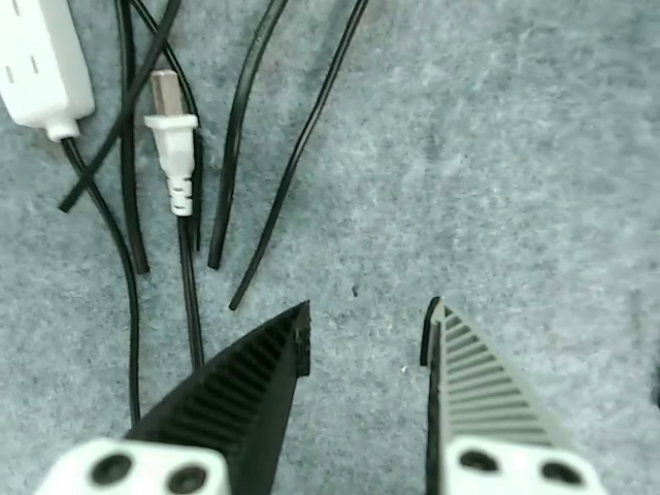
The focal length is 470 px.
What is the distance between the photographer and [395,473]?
0.19 meters

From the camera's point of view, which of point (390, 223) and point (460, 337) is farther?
point (390, 223)

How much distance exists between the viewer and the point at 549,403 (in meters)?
0.17

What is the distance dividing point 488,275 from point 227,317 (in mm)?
101

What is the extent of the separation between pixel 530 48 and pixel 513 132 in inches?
1.09

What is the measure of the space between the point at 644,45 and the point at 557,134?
38 mm

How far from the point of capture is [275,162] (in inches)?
7.03

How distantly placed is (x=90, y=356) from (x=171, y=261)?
5.7cm

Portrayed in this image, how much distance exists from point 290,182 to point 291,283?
39mm

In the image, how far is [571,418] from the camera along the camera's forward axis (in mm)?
173

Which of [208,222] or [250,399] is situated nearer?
[250,399]

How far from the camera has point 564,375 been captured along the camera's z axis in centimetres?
17.0

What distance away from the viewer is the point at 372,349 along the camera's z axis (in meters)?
0.18

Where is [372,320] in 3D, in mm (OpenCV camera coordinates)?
(19, 29, 178)

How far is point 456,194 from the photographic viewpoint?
16.6 cm

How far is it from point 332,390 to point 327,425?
15mm

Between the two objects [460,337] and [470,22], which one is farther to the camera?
[470,22]

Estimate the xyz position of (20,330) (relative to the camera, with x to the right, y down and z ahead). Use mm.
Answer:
(-131, 38, 204)

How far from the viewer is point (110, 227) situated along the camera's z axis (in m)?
0.19

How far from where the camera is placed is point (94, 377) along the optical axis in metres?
0.20

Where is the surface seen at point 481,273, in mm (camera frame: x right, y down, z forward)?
(57, 11, 169)
